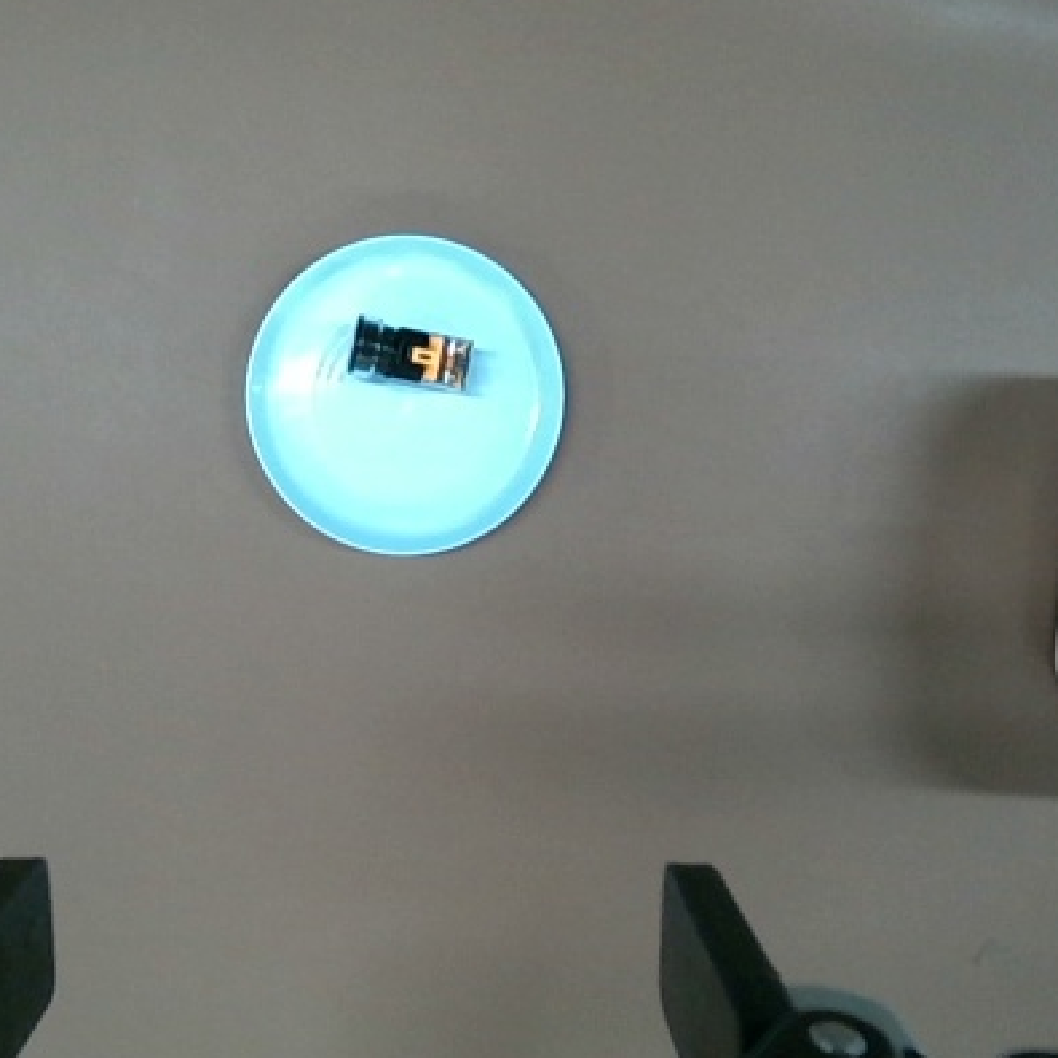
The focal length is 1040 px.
the orange switch distance from viewpoint: 584 millimetres
width across the blue plate: 188 millimetres
distance between the orange switch @ [413, 357] and the blue plate @ [360, 478]: 82 millimetres
